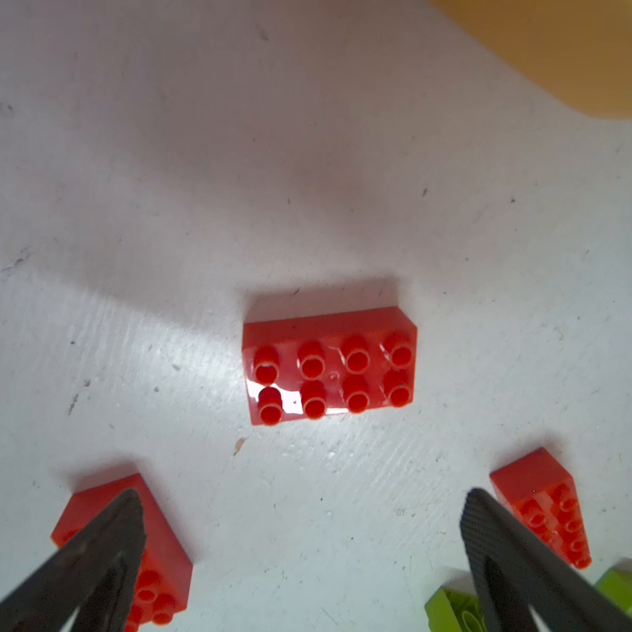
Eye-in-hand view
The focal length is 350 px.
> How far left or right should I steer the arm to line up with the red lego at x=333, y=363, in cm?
right 1.2 cm
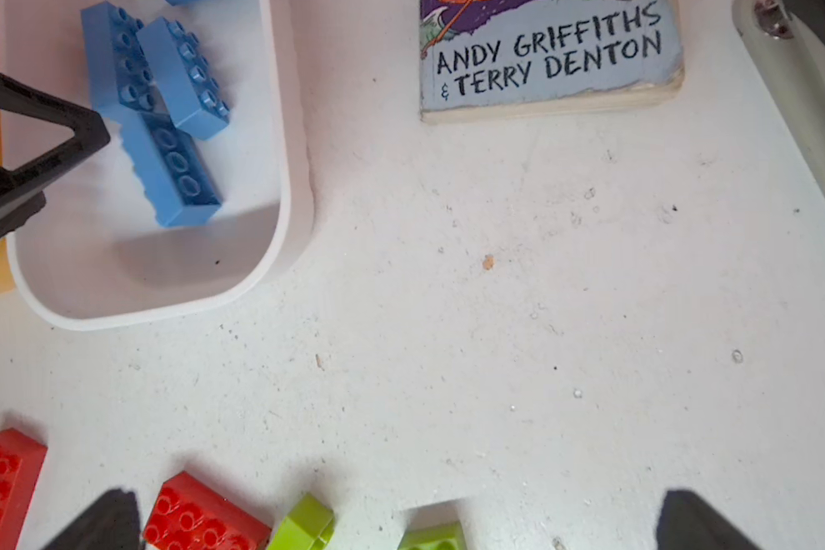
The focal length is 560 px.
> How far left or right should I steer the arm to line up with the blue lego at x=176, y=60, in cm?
left 12.1 cm
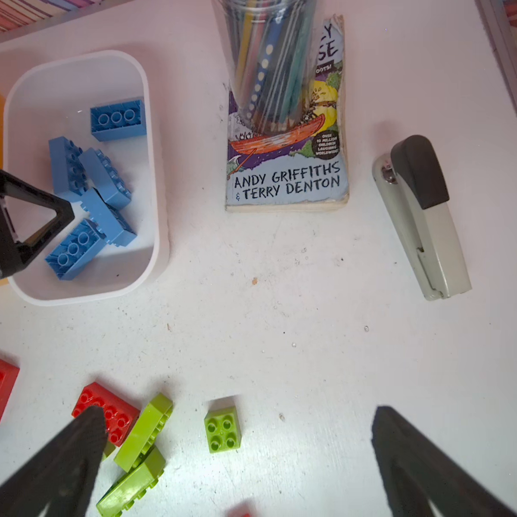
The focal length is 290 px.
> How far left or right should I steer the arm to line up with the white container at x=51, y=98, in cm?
left 21.3 cm
